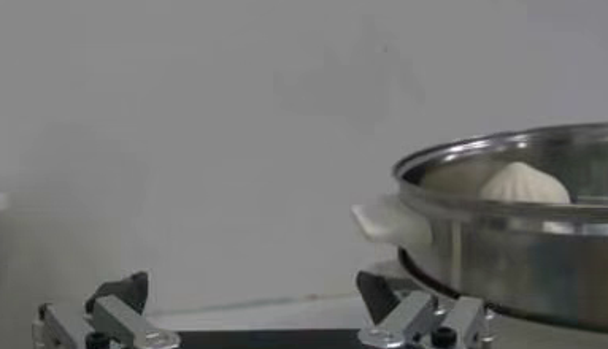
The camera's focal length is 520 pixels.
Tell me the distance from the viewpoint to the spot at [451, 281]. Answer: 37.4 cm
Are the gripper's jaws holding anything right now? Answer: No, they're empty.
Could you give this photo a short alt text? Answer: A robot gripper is near a round metal pan with a pale, pleated bun inside, against a plain grey wall.
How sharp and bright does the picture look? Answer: Rather dim and a bit soft.
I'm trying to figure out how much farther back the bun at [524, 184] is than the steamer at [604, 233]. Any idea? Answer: 19.7 cm
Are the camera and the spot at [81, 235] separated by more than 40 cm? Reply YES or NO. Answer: YES
